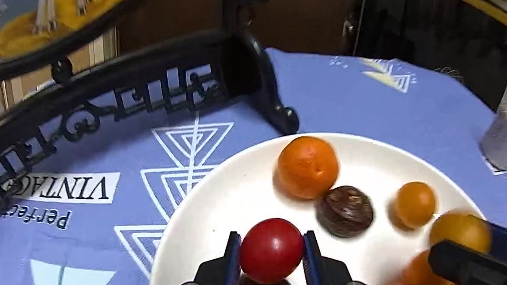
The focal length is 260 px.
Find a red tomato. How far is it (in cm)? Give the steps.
Location: (271, 251)
Opposite edges: (247, 275), (295, 226)
Size in pixels = sqrt((295 - 247)^2 + (275 - 226)^2) = 69 px
Actual size ≈ 3.1 cm
Depth = focal length * actual size / size in pixels = 260 * 3.1 / 69 = 11.7 cm
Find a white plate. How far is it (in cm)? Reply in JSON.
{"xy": [238, 195], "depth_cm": 18.6}
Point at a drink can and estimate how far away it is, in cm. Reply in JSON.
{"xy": [499, 135], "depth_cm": 25.5}
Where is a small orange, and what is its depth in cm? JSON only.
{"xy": [414, 205], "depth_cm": 17.7}
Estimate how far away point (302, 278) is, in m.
0.164
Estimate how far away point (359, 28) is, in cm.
78.7
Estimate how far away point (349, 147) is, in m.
0.220
